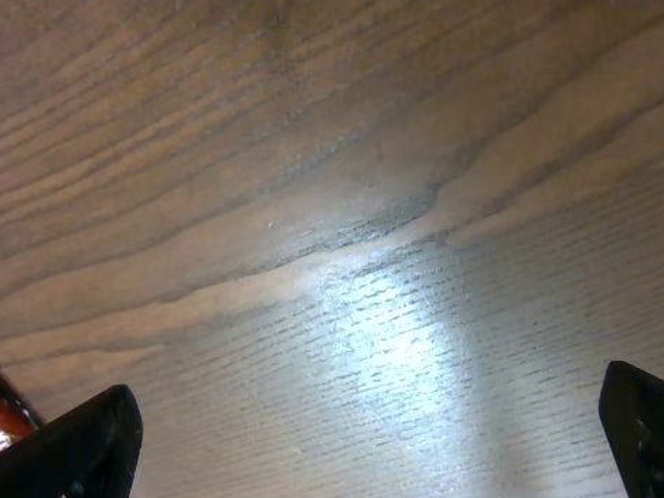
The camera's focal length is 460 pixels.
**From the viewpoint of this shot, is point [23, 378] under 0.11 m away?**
No

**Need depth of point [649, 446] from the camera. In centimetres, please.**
7.7

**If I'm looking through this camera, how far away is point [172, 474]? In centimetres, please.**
25.4

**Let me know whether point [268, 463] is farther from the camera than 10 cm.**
Yes

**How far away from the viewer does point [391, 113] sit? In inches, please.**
6.3

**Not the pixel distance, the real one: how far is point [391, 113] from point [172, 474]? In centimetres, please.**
22.3

